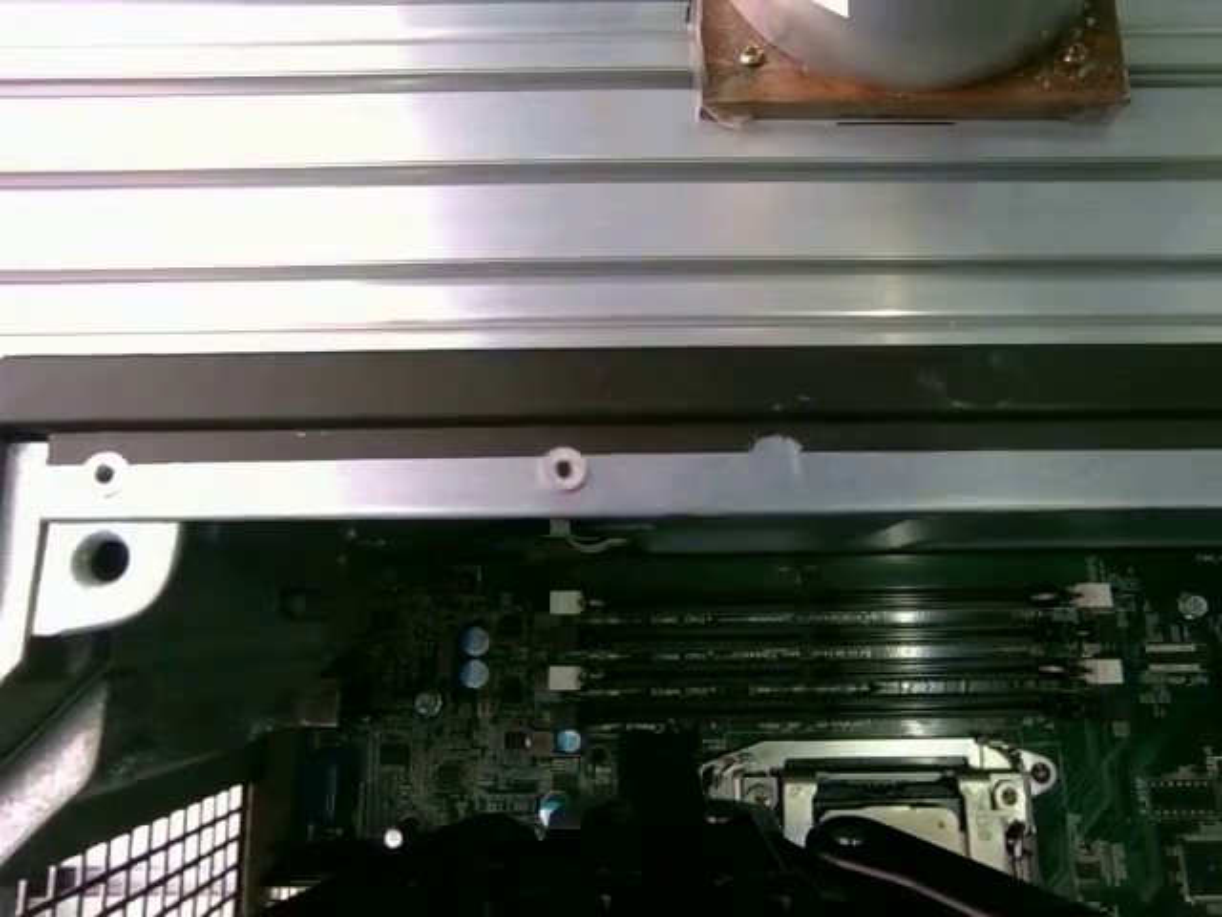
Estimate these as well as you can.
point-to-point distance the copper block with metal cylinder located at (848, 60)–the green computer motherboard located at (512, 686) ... 25 cm.
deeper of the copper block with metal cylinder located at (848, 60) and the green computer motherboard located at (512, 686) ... The copper block with metal cylinder.
